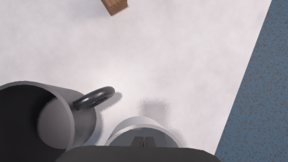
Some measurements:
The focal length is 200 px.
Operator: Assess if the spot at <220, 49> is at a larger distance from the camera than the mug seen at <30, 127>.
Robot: yes
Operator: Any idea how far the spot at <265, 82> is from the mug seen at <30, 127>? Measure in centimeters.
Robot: around 105.7 centimeters
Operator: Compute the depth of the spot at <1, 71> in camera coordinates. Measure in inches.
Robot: around 10.3 inches
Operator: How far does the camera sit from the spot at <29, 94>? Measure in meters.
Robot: around 0.210 meters
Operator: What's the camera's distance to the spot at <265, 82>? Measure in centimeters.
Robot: around 98.8 centimeters
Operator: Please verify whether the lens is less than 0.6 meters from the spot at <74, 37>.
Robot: yes
